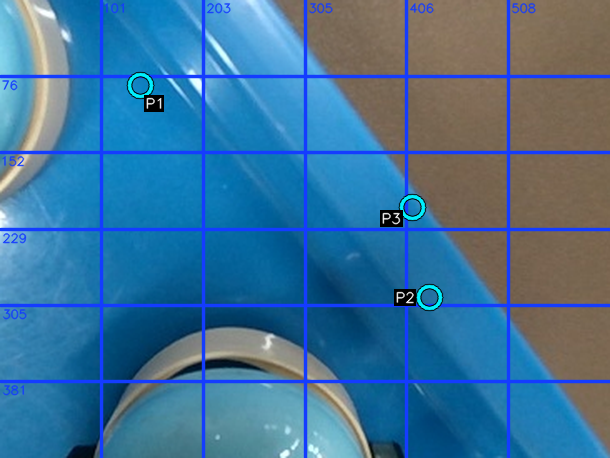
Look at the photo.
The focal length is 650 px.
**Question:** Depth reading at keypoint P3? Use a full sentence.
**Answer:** Judging by eye, keypoint P3 is 4.7 inches from the camera.

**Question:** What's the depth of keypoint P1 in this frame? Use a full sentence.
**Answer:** Seen from the camera, keypoint P1 lies at a depth of 5.6 inches.

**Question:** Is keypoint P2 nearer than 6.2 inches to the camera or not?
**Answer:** yep

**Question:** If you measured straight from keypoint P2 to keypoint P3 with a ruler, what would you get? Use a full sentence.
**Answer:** A straight line from keypoint P2 to keypoint P3 would be 0.7 inches long.

